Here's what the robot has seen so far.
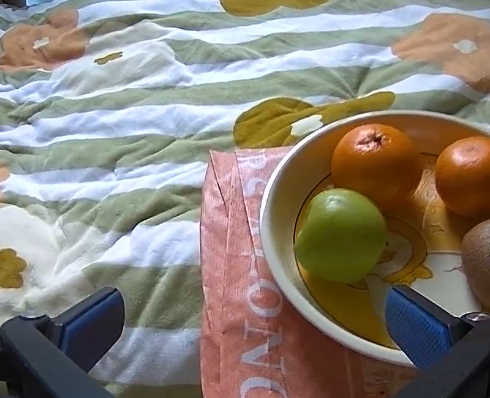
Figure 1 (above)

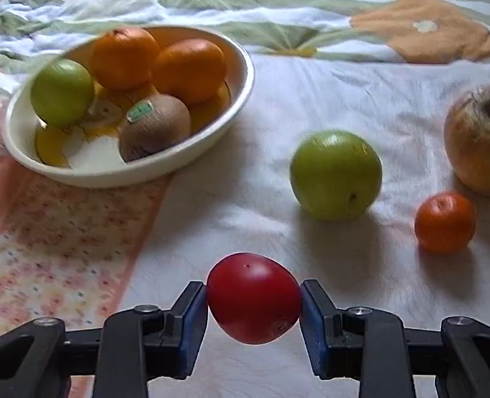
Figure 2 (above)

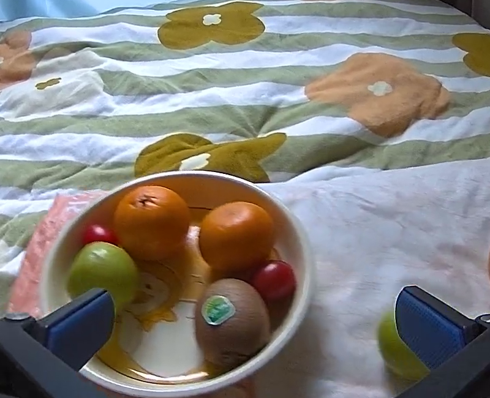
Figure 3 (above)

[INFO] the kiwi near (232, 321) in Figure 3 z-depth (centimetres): 27
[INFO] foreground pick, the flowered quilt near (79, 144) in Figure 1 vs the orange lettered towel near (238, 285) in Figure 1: orange lettered towel
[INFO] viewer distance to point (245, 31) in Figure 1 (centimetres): 90
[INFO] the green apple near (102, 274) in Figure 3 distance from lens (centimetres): 30
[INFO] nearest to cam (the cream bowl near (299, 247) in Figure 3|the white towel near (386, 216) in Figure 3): cream bowl
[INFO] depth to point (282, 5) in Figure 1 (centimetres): 95
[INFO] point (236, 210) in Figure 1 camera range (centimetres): 31
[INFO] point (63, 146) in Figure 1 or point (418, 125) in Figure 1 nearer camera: point (418, 125) in Figure 1
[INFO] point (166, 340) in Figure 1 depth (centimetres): 48
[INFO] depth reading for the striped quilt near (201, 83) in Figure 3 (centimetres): 92
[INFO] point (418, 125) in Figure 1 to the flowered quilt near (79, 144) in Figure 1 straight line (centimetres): 58
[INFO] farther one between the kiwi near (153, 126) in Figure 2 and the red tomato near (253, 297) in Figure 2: kiwi
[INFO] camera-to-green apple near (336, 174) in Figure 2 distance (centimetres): 25
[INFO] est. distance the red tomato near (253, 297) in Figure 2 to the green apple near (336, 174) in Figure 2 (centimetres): 13
